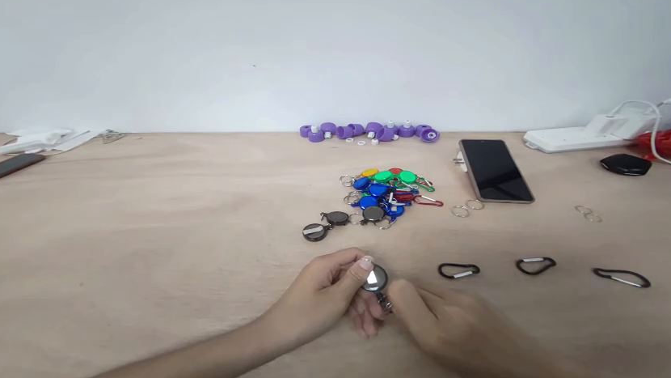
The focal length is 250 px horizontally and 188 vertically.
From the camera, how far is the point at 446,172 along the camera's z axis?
458mm

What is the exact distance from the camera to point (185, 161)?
53.4cm

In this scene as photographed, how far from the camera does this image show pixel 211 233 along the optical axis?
1.240ft

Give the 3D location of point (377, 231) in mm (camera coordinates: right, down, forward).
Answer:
(58, 77, 366)

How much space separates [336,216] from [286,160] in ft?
0.74

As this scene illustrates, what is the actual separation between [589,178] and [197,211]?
662mm

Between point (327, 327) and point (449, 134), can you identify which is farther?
point (449, 134)

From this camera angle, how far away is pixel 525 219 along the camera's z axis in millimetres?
371

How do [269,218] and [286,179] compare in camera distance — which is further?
[286,179]

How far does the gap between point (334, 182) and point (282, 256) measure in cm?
18.2

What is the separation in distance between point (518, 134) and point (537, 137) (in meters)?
0.06

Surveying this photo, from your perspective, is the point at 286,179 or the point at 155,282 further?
the point at 286,179

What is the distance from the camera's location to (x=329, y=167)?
1.597 ft

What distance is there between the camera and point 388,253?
33.9 centimetres

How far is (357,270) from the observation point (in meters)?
0.26

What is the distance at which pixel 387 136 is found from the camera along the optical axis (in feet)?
1.80

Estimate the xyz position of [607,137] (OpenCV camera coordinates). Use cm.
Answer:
(55.4, -14.0, 50.6)

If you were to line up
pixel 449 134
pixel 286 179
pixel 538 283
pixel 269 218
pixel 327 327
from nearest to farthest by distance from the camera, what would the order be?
pixel 327 327 → pixel 538 283 → pixel 269 218 → pixel 286 179 → pixel 449 134

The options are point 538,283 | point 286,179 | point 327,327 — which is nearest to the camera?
point 327,327

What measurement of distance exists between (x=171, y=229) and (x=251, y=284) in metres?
0.18

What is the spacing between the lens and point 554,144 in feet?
1.62

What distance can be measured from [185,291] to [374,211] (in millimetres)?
265

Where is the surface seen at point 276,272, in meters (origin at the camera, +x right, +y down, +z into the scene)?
(-0.073, 0.132, 0.324)
